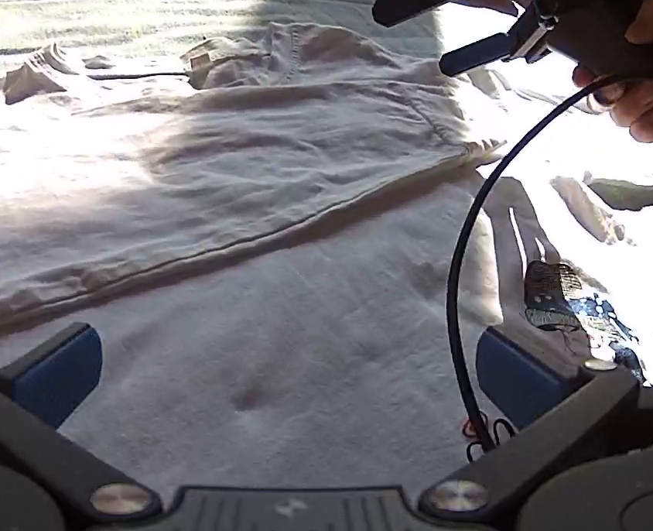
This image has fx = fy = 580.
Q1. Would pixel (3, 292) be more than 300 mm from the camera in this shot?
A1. No.

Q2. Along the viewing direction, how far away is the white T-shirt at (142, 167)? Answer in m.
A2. 0.290 m.

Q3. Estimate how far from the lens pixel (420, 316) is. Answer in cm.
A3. 26.7 cm.

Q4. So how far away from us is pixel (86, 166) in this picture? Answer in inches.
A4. 11.0 in.

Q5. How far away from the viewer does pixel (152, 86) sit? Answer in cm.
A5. 34.1 cm.

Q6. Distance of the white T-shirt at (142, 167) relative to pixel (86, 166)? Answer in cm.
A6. 3.0 cm.

